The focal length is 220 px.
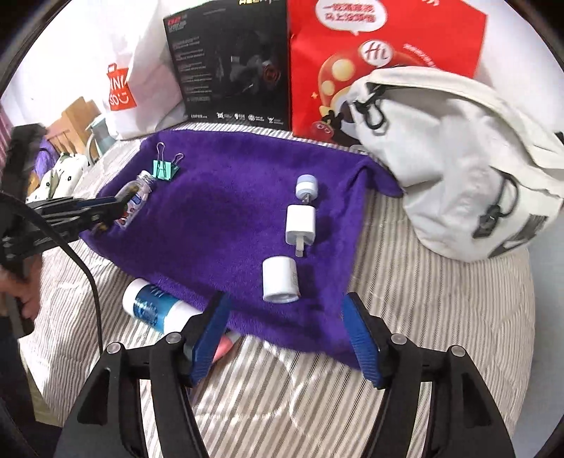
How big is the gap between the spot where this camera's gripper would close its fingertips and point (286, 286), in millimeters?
33

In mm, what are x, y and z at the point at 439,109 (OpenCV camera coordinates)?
(125, -107, 120)

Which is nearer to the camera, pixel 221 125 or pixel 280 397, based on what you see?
pixel 280 397

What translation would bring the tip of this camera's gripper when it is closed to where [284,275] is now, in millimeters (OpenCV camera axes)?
(-2, -9, 38)

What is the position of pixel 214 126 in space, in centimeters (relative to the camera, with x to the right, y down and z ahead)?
(-13.0, -20.6, 33.9)

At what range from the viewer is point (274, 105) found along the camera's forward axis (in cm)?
28.1

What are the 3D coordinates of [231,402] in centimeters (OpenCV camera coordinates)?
(-4.7, 13.8, 14.1)

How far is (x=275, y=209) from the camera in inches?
9.09

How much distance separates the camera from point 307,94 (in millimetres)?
237

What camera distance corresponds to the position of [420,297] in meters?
0.182

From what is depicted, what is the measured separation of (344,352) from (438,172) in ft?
0.568

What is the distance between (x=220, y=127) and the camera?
0.336 metres

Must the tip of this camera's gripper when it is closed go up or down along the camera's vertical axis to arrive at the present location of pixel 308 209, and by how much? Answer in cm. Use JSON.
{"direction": "up", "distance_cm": 6.5}

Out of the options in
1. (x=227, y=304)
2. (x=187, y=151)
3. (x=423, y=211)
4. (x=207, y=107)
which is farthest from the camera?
(x=207, y=107)

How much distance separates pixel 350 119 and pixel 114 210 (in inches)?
11.72

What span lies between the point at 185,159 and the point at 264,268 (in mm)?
224

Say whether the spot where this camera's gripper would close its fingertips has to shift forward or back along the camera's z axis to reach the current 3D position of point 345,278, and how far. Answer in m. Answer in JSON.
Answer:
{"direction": "forward", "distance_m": 0.031}

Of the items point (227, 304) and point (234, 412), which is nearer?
point (227, 304)

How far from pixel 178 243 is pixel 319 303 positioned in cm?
15.9

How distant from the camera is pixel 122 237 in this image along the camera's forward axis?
22.0cm

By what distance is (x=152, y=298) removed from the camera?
14.5 centimetres

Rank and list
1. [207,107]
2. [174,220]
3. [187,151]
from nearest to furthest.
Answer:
[174,220] → [187,151] → [207,107]

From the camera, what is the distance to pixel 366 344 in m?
0.072

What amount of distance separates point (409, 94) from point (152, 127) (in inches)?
16.80

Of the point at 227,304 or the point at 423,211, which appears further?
the point at 423,211

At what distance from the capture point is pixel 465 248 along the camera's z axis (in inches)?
6.42

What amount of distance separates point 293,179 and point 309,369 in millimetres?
202
